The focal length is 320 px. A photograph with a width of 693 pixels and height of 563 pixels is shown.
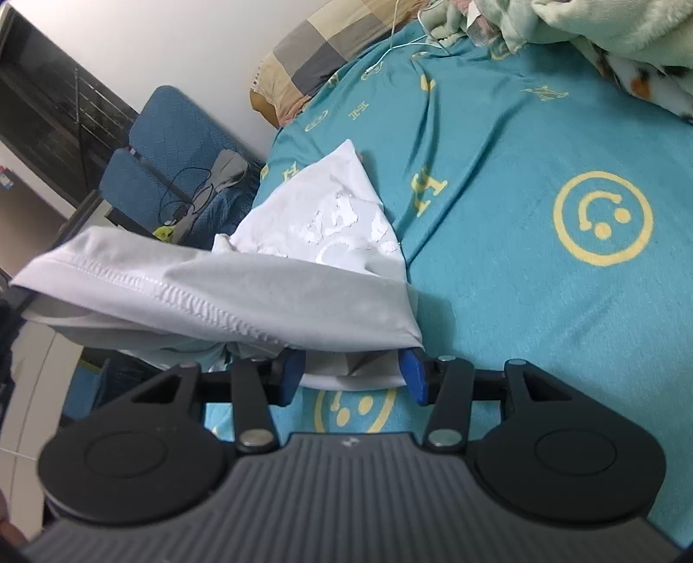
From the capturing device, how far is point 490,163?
24.7 cm

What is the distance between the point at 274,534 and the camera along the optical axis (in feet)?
0.108

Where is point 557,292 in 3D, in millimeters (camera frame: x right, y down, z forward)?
(112, 13, 151)

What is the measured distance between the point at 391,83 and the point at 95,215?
787mm

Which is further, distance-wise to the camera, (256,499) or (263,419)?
(263,419)

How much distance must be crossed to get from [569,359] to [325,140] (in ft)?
1.838

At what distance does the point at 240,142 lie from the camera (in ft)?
4.201

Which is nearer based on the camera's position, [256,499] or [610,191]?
[256,499]

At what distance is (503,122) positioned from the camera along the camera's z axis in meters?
0.267

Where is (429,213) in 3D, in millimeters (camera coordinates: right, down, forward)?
(63, -44, 255)

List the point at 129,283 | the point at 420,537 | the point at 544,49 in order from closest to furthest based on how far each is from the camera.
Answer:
the point at 420,537 → the point at 129,283 → the point at 544,49

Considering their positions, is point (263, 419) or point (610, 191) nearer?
point (263, 419)

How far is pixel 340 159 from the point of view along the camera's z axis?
382 mm

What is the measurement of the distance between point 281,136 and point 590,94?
2.475 ft

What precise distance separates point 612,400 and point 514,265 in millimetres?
102

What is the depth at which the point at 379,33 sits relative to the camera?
0.754 meters

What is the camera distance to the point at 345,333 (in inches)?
4.82

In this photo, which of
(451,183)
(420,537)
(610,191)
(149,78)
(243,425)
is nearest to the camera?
(420,537)

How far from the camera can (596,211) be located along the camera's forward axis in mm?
157

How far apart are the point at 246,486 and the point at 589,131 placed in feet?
1.022

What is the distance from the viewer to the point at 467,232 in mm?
223

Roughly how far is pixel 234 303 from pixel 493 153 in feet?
0.811

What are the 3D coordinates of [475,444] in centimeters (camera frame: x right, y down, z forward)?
(2.5, 3.5, 5.4)
